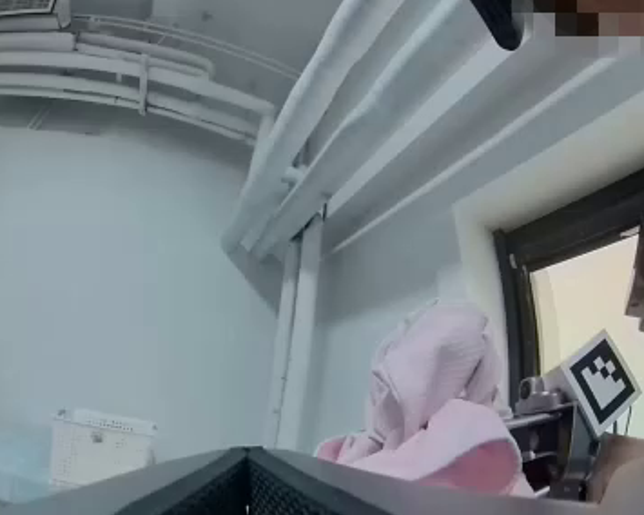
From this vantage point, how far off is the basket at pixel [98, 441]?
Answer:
53.3cm
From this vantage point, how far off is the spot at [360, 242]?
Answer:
136.0cm
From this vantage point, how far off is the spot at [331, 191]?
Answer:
114.6cm
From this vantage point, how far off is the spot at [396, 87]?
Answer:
78.0cm
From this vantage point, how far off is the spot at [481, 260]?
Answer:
92.0cm
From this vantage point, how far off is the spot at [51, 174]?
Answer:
113.7cm
